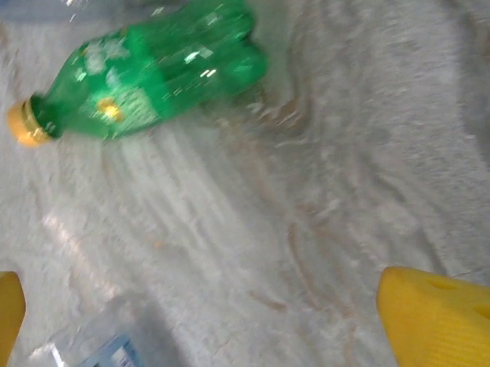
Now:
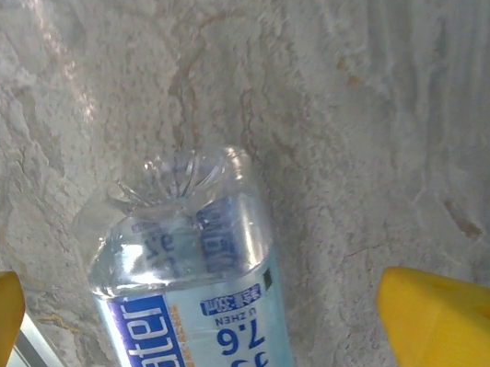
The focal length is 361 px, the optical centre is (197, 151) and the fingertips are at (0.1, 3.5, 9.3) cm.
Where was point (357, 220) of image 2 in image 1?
[204, 327]
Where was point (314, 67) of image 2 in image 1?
[135, 245]
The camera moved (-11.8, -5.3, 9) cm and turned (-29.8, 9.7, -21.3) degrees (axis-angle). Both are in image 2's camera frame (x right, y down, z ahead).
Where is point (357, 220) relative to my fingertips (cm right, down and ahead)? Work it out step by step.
In image 1: (204, 327)
Lens distortion: small
Without the rotation = (204, 327) rotated by (29.8, -9.7, 21.3) degrees = (118, 112)
Disparity in x = 118 - 357 = -239 px
Pixels from centre = 118 - 197 = -79 px
Depth = (focal length * move right - pixels from centre * move ahead) / disparity = (361 * (-11.8) - (-79) * 9) / (-239) = (-4259.8 - (-711)) / (-239) = -3548.8 / (-239) = 14.8 cm
Right of the camera = (x - centre x) * depth / focal length = (357 - 197) * 14.8 / 361 = 6.6 cm
Down from the camera = (y - centre y) * depth / focal length = (220 - 151) * 14.8 / 361 = 2.8 cm
Offset = (right, down, depth) - fingertips = (6.6, 2.8, 14.8) - (0.1, 3.5, 9.3) = (6.5, -0.7, 5.5) cm
If I closed now, would that point be between the fingertips? no
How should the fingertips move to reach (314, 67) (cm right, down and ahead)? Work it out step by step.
In image 1: (135, 245)
Lens distortion: small
Without the rotation = (135, 245) rotated by (29.8, -9.7, 21.3) degrees = (72, 13)
Disparity in x = 72 - 314 = -242 px
Pixels from centre = 72 - 197 = -125 px
Depth = (focal length * move right - pixels from centre * move ahead) / disparity = (361 * (-11.8) - (-125) * 9) / (-242) = (-4259.8 - (-1125)) / (-242) = -3134.8 / (-242) = 13.0 cm
Right of the camera = (x - centre x) * depth / focal length = (314 - 197) * 13.0 / 361 = 4.2 cm
Down from the camera = (y - centre y) * depth / focal length = (67 - 151) * 13.0 / 361 = -3.0 cm
Offset = (right, down, depth) - fingertips = (4.2, -3.0, 13.0) - (0.1, 3.5, 9.3) = (4.1, -6.5, 3.7) cm
If I closed now, would that point be between the fingertips? no
